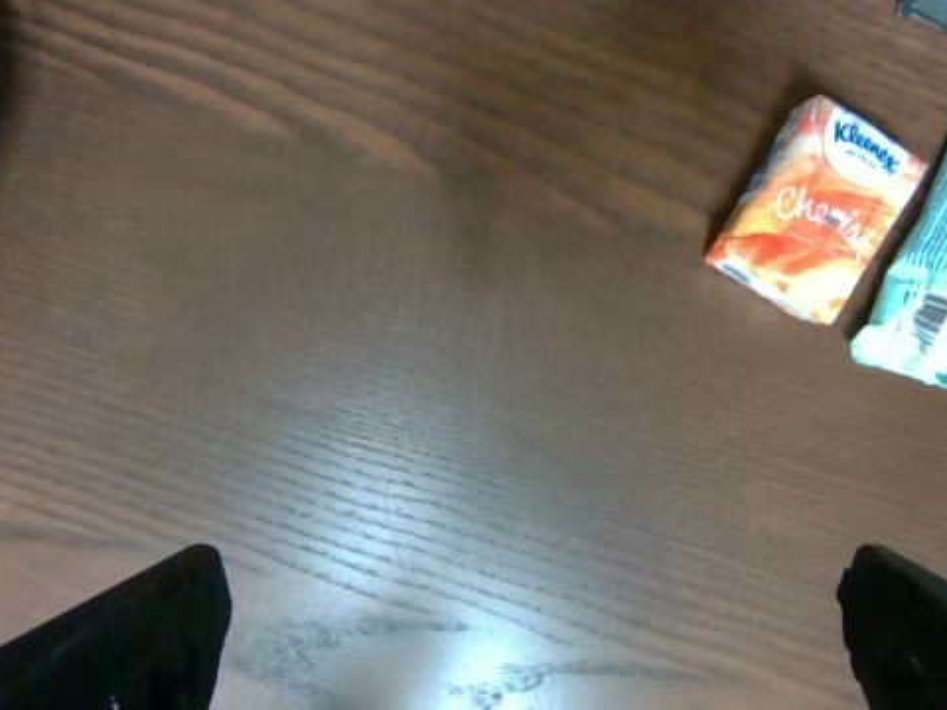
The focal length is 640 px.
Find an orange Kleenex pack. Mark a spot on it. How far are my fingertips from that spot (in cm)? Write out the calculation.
Where the fingertips would meet: at (523, 583), depth ≈ 9.5 cm
Orange Kleenex pack: at (837, 178), depth ≈ 23.9 cm
Forward = object depth − fingertip depth = 23.9 − 9.5 = 14.4 cm
Right of the fingertips ≈ 11.7 cm
Down from the fingertips ≈ -10.1 cm
Total distance = √(forward² + right² + down²) = √(14.4² + 11.7² + (-10.1)²) = 21.1 cm
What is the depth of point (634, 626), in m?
0.29
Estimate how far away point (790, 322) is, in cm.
27.6
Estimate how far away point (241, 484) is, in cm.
27.0
